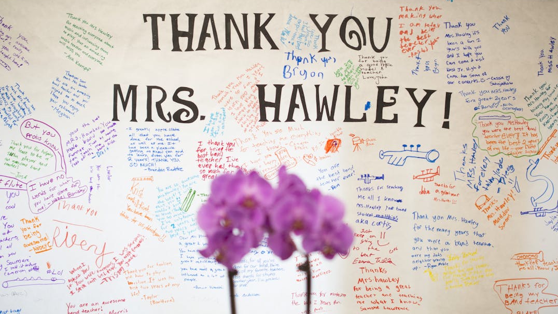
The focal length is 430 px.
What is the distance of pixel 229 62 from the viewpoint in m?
2.04

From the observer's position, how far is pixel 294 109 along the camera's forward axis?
2027 mm

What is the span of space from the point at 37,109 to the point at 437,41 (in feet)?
6.31

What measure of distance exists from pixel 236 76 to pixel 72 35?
80cm

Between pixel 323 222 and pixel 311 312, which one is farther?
pixel 311 312

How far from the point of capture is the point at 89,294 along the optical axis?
2022 millimetres

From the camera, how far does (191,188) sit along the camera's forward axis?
202cm

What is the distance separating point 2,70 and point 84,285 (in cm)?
109

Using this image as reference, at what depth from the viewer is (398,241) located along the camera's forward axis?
2000mm

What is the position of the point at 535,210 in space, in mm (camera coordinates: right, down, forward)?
(1209, 252, 2001)

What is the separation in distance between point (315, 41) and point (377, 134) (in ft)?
1.74

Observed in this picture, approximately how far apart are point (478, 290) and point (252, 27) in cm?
163

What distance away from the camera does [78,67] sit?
206 centimetres

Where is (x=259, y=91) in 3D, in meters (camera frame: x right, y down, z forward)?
(-0.09, -0.31, 2.03)

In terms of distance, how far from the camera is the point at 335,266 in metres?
2.01

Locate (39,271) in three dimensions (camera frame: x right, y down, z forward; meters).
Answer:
(-1.13, 0.54, 2.03)

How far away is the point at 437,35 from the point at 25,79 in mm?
1962

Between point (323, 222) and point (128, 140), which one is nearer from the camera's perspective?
point (323, 222)

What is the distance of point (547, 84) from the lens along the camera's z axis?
203 cm

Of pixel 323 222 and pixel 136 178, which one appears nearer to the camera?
pixel 323 222

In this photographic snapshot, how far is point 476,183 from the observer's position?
2003 mm
